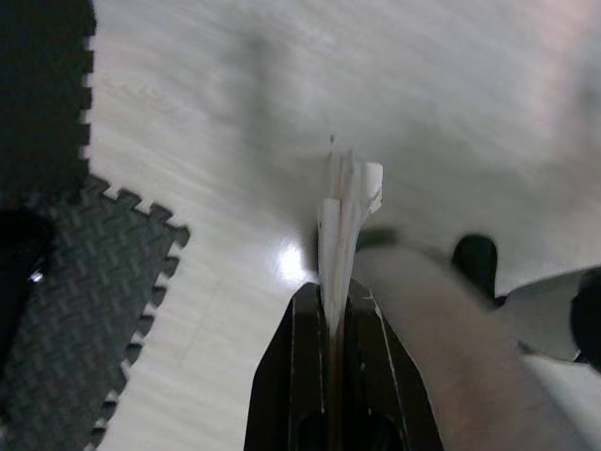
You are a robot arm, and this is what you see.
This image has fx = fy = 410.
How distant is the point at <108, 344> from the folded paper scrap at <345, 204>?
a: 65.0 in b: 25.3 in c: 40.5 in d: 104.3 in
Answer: b
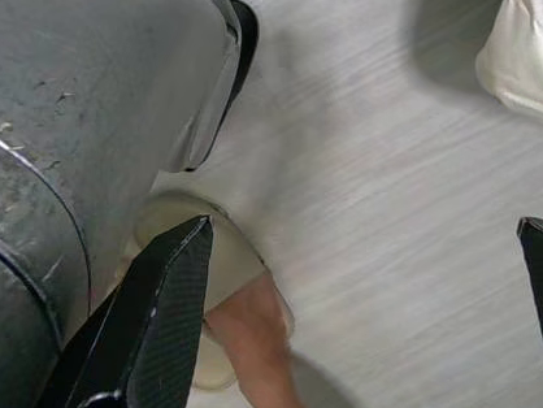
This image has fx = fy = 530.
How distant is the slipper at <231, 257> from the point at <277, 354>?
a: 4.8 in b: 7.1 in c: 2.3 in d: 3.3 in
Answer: a
